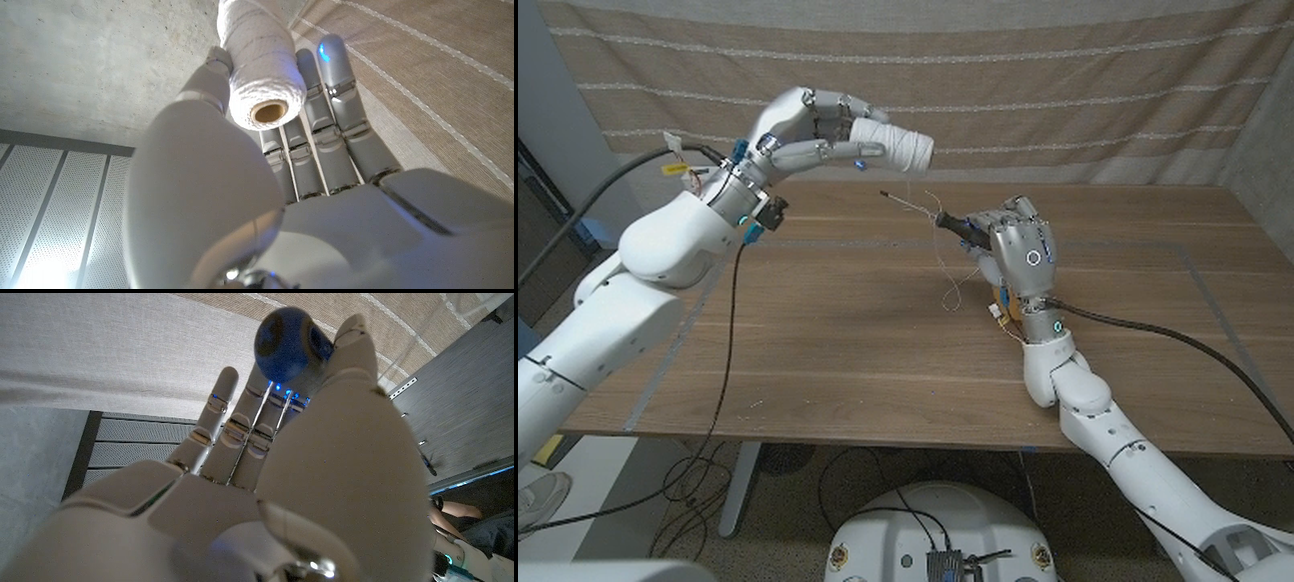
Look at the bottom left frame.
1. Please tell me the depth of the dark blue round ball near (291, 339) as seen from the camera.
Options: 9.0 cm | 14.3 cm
9.0 cm
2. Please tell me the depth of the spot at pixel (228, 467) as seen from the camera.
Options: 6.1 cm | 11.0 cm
11.0 cm
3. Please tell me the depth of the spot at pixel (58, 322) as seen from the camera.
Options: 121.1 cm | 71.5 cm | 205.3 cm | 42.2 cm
42.2 cm
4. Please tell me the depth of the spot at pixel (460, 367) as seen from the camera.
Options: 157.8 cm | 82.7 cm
157.8 cm
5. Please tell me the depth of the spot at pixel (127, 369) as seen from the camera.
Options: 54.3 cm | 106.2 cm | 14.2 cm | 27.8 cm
54.3 cm
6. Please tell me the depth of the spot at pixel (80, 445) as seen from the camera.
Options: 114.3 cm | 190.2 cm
114.3 cm
